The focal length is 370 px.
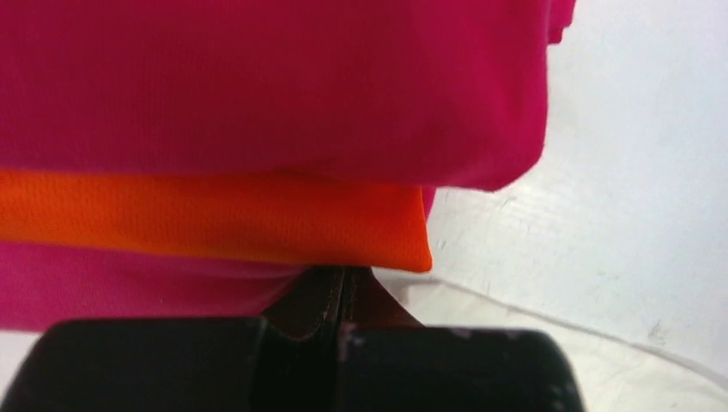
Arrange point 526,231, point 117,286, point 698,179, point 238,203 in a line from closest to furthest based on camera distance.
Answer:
point 238,203, point 117,286, point 526,231, point 698,179

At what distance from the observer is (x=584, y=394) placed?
0.222 metres

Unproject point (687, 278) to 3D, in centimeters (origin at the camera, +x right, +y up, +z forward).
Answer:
(19.5, -4.1, 22.0)

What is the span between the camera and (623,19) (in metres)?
0.165

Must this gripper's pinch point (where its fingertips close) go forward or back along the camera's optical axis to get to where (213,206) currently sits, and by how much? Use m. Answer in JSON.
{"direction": "back", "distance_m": 0.043}

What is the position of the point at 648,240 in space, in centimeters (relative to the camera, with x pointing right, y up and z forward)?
(15.9, -1.7, 20.4)

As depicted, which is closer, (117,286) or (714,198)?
(117,286)

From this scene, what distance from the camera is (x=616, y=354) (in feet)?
0.724

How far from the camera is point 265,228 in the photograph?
4.26 inches

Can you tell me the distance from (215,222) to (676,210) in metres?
0.237

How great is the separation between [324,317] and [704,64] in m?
0.228

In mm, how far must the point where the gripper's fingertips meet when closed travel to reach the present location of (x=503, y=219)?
78

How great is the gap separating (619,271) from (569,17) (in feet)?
0.451

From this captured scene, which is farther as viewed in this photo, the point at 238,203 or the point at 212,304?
the point at 212,304

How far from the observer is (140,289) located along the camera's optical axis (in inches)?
5.31

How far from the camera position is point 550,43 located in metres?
0.158

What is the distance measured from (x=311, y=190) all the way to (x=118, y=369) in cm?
8.2

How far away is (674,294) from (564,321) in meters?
0.080

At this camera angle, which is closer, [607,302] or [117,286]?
[117,286]

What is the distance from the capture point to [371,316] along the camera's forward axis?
0.079 metres

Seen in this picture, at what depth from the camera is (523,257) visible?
0.184 metres

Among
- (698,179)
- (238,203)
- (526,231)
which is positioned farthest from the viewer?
(698,179)

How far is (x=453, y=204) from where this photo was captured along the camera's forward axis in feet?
0.548

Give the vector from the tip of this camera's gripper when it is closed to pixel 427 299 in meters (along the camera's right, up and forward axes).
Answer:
(0.036, -0.025, 0.026)

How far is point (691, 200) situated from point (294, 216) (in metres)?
0.225

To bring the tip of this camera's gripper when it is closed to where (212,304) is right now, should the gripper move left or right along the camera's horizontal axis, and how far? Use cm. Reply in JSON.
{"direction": "left", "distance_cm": 5.2}

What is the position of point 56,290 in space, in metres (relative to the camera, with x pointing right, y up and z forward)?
(-0.107, -0.028, 0.128)
